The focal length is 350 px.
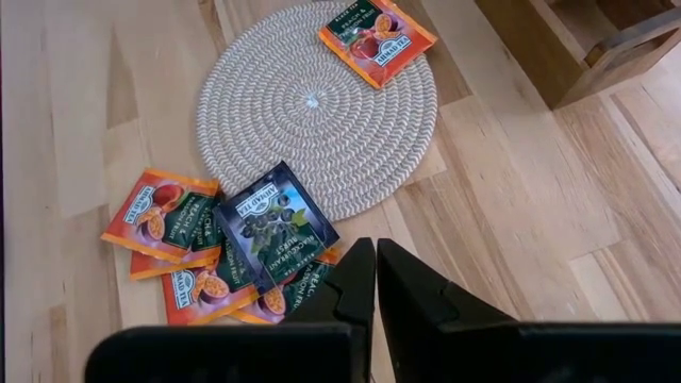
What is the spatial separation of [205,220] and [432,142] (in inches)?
7.09

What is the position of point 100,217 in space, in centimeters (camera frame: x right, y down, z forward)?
(-20.0, 2.1, 28.0)

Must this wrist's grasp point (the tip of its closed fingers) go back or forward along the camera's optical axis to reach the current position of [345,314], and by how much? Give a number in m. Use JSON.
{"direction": "back", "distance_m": 0.049}

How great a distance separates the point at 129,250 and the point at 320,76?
206mm

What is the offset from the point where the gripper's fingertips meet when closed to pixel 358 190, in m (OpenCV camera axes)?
(-0.001, -0.019, 0.144)

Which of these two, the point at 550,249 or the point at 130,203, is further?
the point at 130,203

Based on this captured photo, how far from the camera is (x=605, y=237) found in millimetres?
226

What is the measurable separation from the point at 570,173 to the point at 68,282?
385 mm

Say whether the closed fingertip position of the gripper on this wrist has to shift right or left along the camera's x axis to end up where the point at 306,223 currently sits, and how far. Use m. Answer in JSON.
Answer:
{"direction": "left", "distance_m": 0.037}

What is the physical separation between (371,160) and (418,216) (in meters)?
0.054

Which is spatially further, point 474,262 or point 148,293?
point 148,293

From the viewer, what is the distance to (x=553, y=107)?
0.254 m

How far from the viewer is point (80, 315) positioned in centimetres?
25.8

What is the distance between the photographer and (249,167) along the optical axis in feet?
0.878

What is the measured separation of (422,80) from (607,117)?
0.136 m

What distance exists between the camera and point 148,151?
0.963ft

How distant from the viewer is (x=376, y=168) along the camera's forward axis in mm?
255

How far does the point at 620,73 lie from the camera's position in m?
0.238

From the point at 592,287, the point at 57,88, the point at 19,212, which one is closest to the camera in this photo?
the point at 592,287

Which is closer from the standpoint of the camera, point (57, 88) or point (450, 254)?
point (450, 254)

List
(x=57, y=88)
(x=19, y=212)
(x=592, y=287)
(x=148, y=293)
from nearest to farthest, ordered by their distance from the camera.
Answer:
(x=592, y=287), (x=148, y=293), (x=19, y=212), (x=57, y=88)

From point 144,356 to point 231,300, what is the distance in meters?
0.219

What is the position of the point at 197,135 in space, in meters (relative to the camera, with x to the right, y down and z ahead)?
(-0.125, -0.047, 0.290)

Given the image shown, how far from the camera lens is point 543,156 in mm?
247

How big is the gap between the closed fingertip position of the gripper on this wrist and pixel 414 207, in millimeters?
145

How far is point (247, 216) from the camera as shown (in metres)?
0.250

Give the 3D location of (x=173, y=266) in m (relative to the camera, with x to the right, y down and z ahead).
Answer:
(-0.125, 0.054, 0.250)
